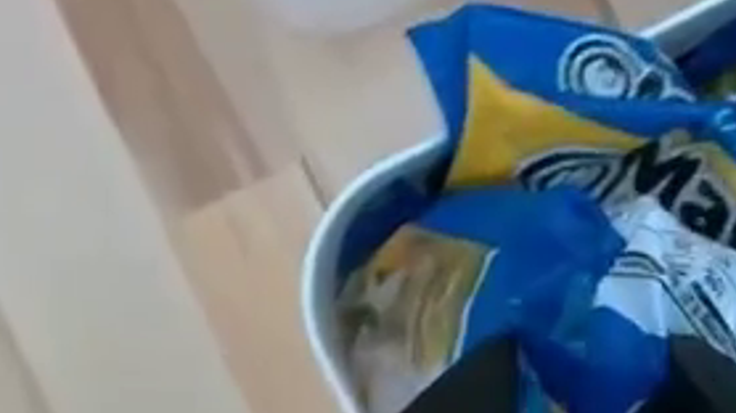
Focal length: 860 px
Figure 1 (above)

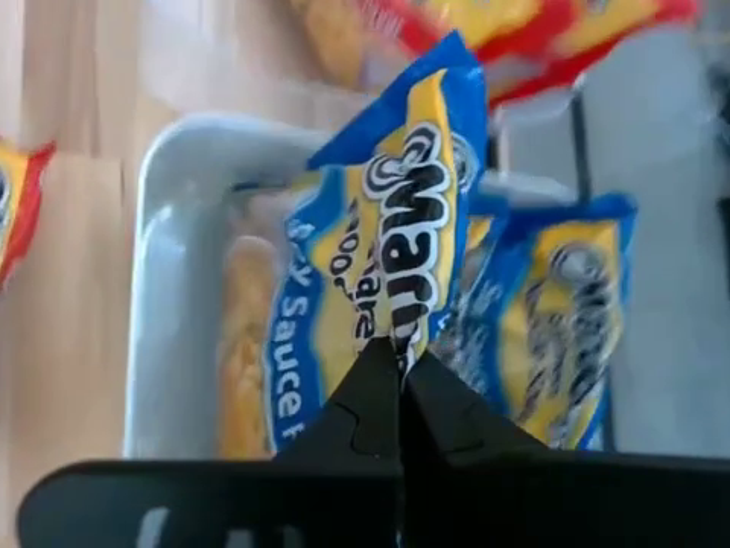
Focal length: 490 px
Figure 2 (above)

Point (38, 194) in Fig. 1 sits 0.232 meters from the camera.
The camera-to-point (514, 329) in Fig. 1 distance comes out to 0.107 meters.
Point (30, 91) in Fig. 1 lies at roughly 0.234 meters from the camera.
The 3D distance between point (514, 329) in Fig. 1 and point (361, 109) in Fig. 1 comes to 0.132 meters.
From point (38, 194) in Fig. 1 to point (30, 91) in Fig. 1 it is 0.026 meters.
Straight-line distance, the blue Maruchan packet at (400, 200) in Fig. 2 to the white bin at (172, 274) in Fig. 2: 0.142 meters.
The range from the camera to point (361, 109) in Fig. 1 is 0.231 meters.
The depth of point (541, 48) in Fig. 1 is 0.138 meters.
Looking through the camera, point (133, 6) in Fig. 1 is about 0.234 meters away.
